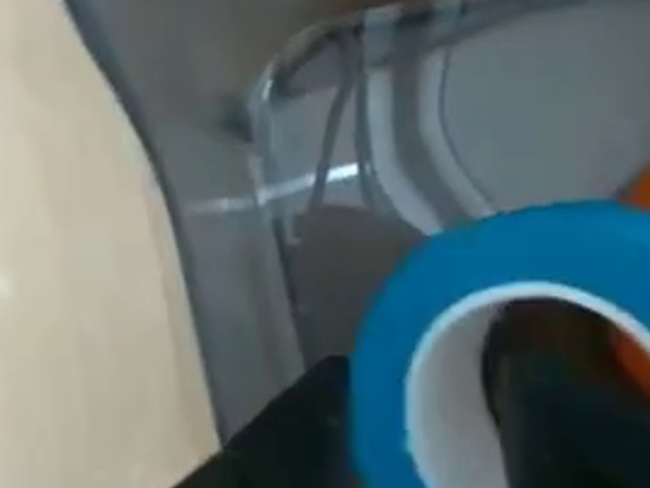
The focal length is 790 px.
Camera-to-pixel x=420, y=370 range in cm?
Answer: approximately 11.1 cm
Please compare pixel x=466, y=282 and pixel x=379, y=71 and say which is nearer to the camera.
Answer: pixel x=466, y=282
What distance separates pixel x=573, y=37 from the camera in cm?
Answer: approximately 15.1 cm
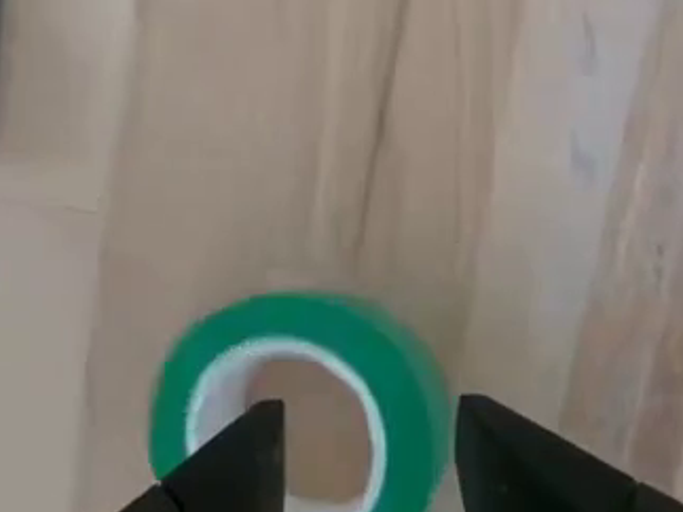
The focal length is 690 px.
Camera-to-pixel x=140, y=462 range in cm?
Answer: approximately 16.5 cm
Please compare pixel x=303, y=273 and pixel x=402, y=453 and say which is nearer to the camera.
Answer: pixel x=402, y=453
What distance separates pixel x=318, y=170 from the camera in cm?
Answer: approximately 15.5 cm
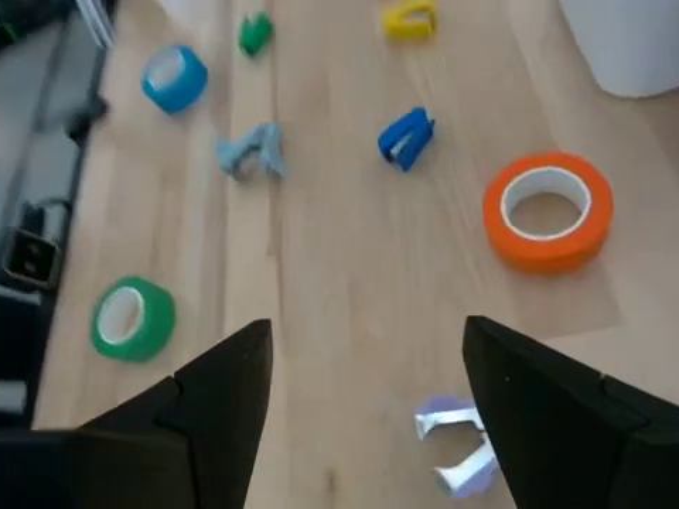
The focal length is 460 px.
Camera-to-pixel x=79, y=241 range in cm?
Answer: approximately 42.8 cm
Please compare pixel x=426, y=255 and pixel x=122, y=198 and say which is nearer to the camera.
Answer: pixel x=426, y=255
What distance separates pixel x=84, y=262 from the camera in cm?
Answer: approximately 41.3 cm
